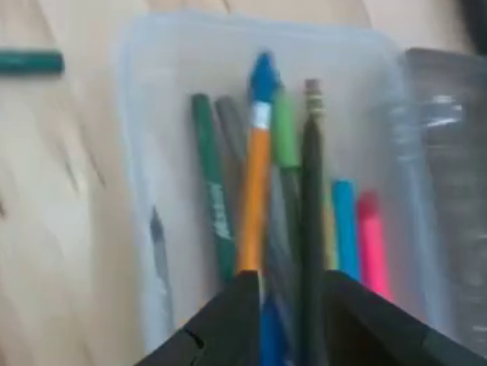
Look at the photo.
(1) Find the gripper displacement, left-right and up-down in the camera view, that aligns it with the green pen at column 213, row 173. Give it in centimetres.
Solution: left: 2.5 cm, up: 0.4 cm
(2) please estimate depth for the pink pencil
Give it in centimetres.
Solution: 21.7 cm
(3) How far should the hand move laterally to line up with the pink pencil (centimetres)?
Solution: right: 4.9 cm
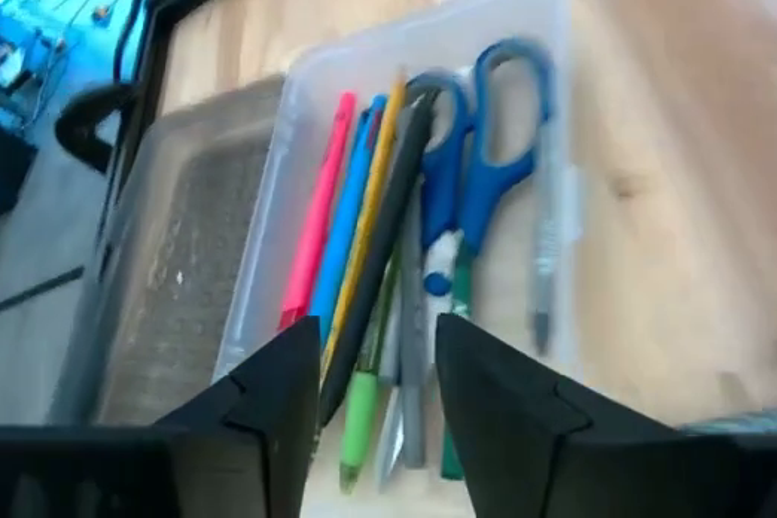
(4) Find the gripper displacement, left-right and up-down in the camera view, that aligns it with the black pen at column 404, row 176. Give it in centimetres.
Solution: right: 1.8 cm, up: 1.7 cm
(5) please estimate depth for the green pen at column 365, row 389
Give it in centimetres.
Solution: 18.4 cm
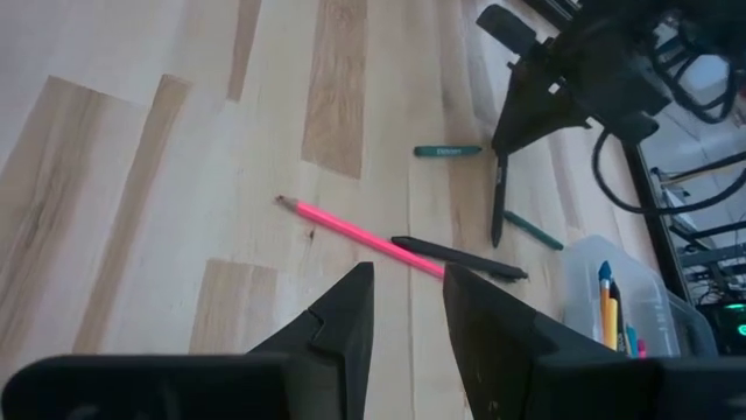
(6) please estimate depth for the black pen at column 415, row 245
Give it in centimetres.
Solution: 27.2 cm
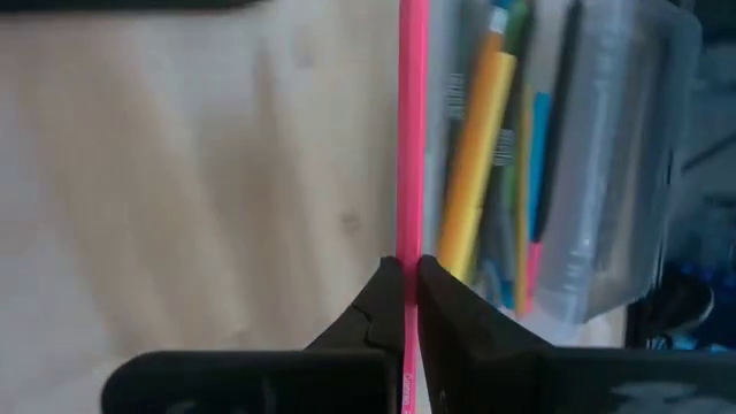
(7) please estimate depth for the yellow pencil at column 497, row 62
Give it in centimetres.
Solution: 17.5 cm
